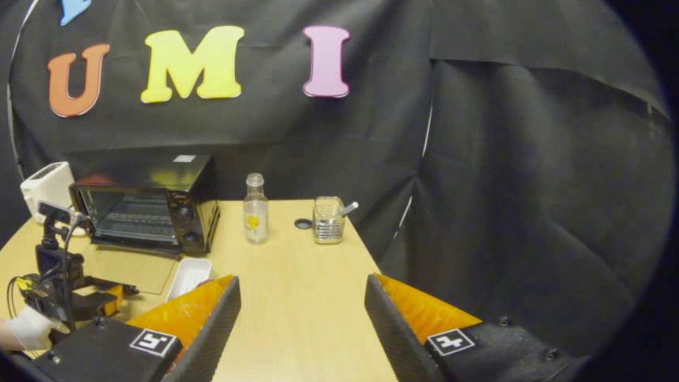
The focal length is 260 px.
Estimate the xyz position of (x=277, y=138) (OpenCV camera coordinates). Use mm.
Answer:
(-204, -200, 815)

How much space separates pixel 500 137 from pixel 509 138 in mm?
35

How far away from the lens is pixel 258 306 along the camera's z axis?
1.324ft

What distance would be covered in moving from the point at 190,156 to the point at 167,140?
23.7cm

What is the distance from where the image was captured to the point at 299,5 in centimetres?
63.3

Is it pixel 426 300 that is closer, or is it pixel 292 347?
pixel 426 300

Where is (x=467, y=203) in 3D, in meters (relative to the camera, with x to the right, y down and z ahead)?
(0.449, 0.053, 0.794)

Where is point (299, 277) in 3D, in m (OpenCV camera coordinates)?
(-0.079, 0.204, 0.494)

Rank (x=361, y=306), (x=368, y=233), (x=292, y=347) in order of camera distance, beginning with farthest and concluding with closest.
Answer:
1. (x=368, y=233)
2. (x=361, y=306)
3. (x=292, y=347)

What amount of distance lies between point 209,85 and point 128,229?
56.1 cm

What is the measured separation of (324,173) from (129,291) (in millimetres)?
751

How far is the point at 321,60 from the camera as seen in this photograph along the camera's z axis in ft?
2.401

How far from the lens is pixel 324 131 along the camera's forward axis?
0.855 metres

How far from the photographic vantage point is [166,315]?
0.267ft

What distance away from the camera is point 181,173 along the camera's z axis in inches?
18.55

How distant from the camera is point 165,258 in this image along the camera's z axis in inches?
18.08

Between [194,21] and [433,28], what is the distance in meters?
0.918

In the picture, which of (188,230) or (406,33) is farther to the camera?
(406,33)

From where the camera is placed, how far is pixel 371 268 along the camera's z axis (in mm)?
542

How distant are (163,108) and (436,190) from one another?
1.048 m

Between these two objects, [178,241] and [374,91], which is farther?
[374,91]

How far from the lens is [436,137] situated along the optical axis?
3.017ft

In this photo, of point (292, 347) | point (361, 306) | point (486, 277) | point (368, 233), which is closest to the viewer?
point (292, 347)
